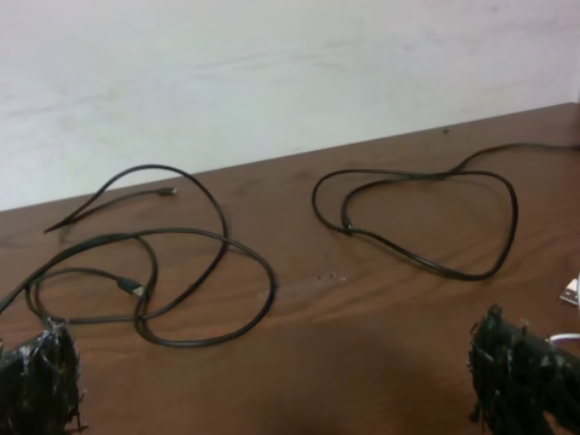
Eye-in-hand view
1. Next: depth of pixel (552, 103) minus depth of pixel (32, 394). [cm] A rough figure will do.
59
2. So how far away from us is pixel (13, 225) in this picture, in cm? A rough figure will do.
55
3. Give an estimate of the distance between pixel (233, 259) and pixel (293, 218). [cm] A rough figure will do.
9
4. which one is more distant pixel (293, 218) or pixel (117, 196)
pixel (117, 196)
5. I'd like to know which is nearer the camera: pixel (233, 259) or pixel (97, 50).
pixel (233, 259)
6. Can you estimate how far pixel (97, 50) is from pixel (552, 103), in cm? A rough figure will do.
70
